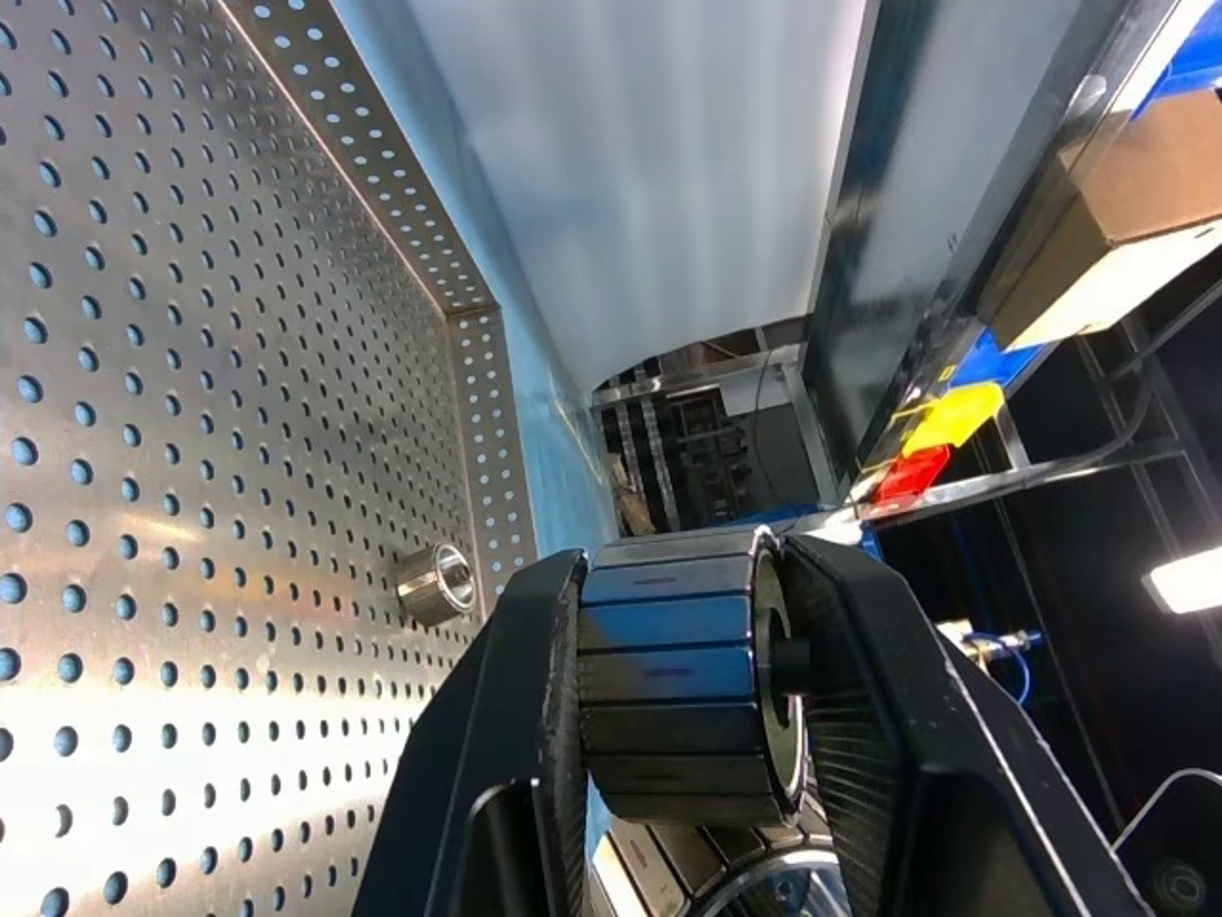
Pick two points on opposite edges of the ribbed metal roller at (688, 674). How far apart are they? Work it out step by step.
Physical size ≈ 3.7 cm
Opposite edges: (680, 535), (698, 822)
Size in pixels = √((698 - 680)² + (822 - 535)²) = 288 px
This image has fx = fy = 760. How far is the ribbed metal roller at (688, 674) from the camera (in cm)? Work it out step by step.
Depth = focal length × physical size / size in pixels = 760 × 3.7 / 288 = 9.8 cm
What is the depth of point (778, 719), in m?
0.090
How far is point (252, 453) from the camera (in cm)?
28.6
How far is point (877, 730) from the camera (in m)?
0.066
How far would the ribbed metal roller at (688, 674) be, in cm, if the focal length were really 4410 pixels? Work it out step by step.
Depth = focal length × physical size / size in pixels = 4410 × 3.7 / 288 = 56.7 cm
